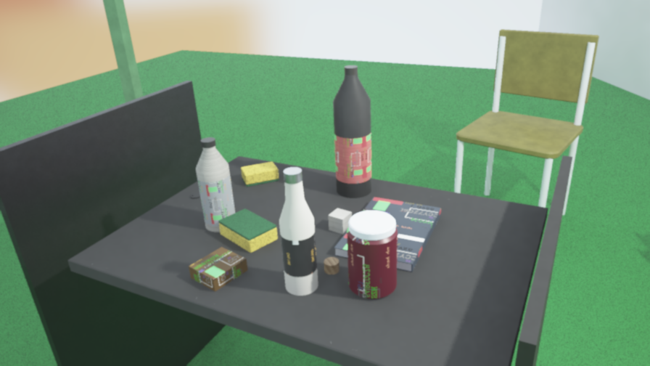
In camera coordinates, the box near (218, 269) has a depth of 94.4 centimetres.
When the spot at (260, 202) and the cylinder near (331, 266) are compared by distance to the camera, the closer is the cylinder near (331, 266).
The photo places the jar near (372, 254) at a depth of 84.2 centimetres.
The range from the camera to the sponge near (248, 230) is 105.3 centimetres.
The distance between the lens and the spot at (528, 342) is 60.7 centimetres.
